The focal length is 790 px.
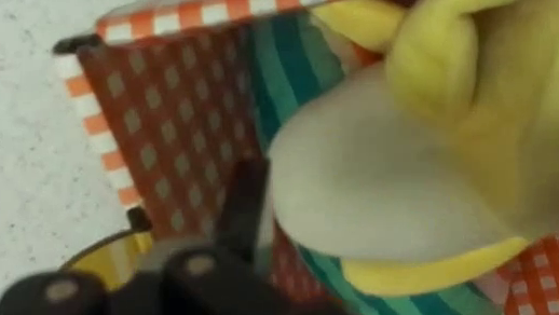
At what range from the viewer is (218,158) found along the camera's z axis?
0.767ft

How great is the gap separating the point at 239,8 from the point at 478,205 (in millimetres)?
71

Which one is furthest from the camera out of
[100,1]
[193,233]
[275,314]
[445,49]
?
[100,1]

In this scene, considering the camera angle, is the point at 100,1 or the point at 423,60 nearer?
the point at 423,60

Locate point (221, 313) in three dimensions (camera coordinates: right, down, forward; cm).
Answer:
(-0.7, 2.0, 10.6)

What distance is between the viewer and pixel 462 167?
0.18 m

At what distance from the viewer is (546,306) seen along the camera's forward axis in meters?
0.29

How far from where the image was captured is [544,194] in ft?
0.56

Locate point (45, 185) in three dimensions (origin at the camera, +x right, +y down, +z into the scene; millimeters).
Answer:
(-91, 10, 319)

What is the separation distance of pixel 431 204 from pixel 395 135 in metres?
0.02

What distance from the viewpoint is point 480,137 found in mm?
180

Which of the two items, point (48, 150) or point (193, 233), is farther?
point (48, 150)

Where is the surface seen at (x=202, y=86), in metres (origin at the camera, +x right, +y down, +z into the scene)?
(-0.022, -0.021, 0.228)

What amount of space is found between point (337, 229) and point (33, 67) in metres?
0.15

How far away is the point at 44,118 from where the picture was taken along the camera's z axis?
301 millimetres

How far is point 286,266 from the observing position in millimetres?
267

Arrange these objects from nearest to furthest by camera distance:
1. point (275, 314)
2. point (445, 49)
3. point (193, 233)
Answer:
point (275, 314) → point (445, 49) → point (193, 233)

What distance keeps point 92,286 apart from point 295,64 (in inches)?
5.40

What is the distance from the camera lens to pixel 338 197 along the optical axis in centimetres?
18.9

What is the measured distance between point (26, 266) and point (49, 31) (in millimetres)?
112

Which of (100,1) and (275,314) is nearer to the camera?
(275,314)

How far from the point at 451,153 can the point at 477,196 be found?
0.039 feet

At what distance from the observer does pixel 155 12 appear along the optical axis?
0.543 feet
